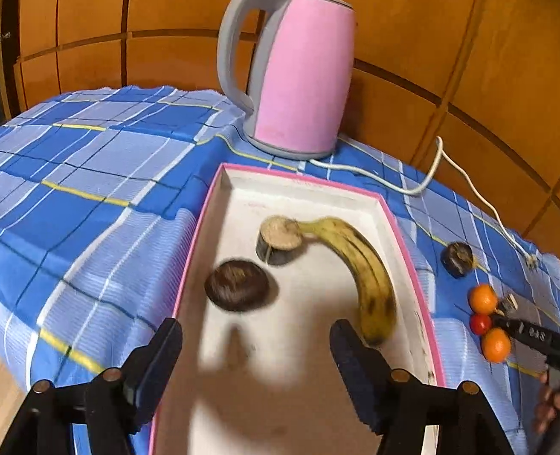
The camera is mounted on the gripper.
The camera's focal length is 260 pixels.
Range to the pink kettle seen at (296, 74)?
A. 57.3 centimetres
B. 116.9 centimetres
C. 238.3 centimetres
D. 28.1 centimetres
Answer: D
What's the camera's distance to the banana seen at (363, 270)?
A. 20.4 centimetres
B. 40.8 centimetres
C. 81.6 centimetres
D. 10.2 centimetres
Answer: A
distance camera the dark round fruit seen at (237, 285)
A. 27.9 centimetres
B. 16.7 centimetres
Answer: B
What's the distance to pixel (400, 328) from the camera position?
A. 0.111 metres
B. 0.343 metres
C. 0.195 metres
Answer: C
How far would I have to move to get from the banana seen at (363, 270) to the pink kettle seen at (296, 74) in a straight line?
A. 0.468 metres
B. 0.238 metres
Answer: B
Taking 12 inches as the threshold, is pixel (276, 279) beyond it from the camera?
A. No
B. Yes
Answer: A
